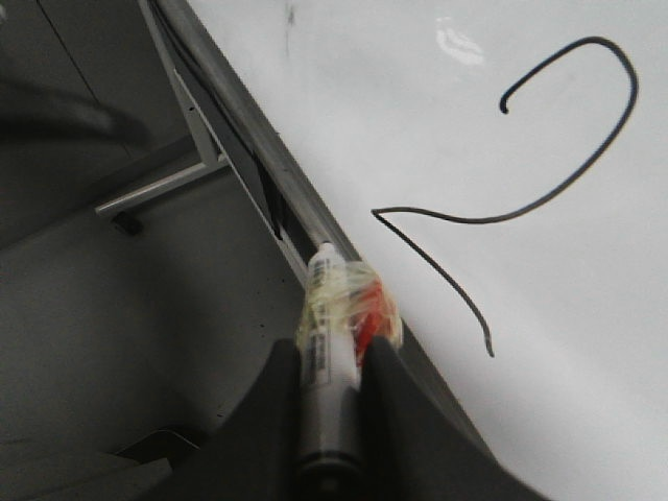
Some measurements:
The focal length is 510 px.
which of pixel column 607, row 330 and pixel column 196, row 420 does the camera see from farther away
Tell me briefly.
Pixel column 196, row 420, by depth.

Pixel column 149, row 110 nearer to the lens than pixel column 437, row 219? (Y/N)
N.

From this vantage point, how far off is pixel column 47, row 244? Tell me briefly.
133.1cm.

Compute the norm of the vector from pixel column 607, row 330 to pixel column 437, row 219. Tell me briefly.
That's roughly 8.6cm.

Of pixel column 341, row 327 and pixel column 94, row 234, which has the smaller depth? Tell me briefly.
It's pixel column 341, row 327.

